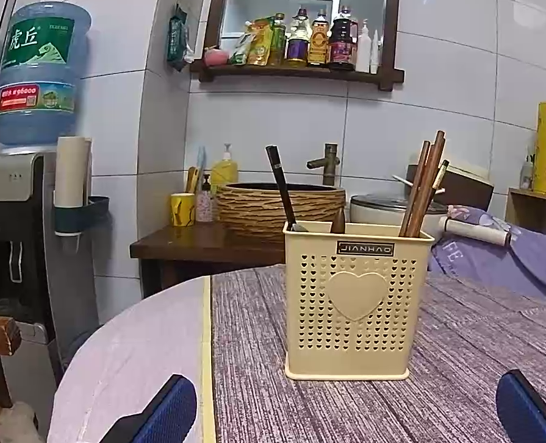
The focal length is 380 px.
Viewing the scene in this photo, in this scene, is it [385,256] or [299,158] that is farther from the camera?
[299,158]

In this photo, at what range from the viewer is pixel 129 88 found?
980 mm

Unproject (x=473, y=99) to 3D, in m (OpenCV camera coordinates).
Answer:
(0.757, -0.508, 1.271)

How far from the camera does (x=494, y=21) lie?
120.4 cm

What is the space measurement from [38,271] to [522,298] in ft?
3.544

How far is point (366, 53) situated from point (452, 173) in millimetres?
527

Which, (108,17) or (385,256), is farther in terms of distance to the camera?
(108,17)

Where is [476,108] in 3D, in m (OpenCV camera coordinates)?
(0.772, -0.475, 1.275)

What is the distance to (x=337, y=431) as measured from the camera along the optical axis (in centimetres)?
27.8

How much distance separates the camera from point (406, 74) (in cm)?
128.7

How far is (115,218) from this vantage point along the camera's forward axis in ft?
3.404

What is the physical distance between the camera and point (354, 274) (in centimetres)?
33.8

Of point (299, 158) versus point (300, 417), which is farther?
point (299, 158)

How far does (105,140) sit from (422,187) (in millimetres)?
927

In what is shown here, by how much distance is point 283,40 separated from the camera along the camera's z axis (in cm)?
124.5

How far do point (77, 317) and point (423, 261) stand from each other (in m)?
0.982

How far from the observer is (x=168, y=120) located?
120.7 centimetres
